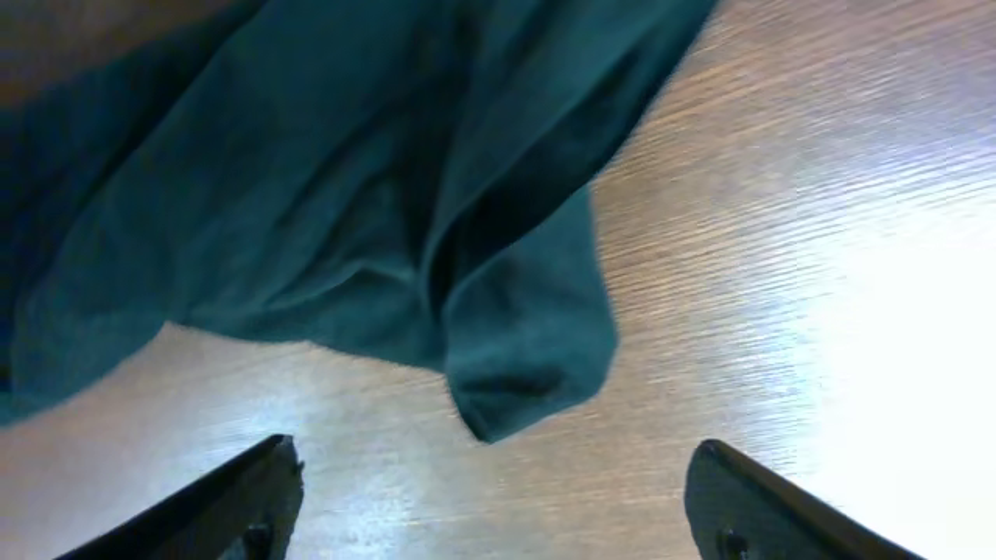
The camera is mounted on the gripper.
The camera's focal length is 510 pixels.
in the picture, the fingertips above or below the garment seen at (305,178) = Below.
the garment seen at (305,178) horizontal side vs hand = Left.
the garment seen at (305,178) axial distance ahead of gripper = 14.4 centimetres.
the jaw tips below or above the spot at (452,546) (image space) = Above.
